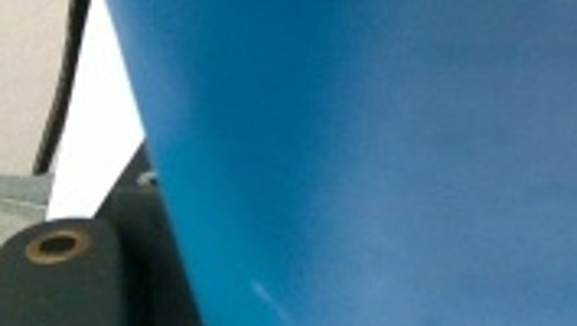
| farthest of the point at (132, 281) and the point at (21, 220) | The point at (21, 220). |
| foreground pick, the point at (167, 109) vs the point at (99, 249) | The point at (167, 109). |
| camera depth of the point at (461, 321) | 0.06 m. |
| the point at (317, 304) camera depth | 0.07 m. |
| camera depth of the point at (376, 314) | 0.06 m. |
